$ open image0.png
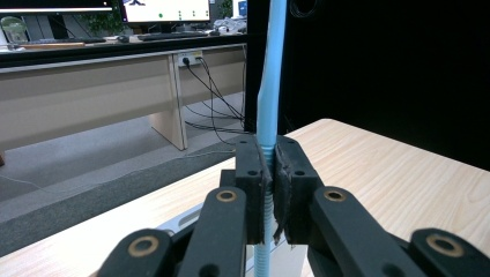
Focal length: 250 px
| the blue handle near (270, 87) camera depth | 9.3 cm. |
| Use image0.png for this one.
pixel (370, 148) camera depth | 53.3 cm. |
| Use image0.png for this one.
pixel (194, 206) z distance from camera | 22.4 cm. |
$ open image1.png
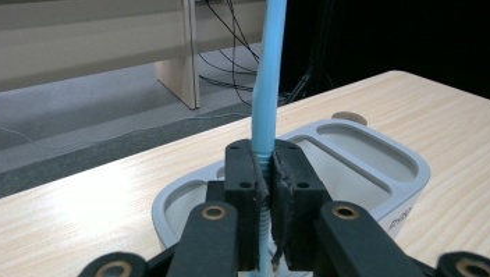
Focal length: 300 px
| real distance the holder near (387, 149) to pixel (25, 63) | 153.1 cm. |
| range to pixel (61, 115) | 175.1 cm. |
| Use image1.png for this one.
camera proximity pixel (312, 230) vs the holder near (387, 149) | Pixel (312, 230). |
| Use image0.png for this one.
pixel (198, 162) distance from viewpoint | 171.4 cm. |
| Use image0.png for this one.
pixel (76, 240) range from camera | 33.1 cm. |
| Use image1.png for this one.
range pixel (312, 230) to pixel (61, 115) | 200.9 cm. |
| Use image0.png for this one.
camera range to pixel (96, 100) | 138.9 cm. |
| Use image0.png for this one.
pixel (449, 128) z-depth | 88.2 cm. |
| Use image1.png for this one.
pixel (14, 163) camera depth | 138.1 cm. |
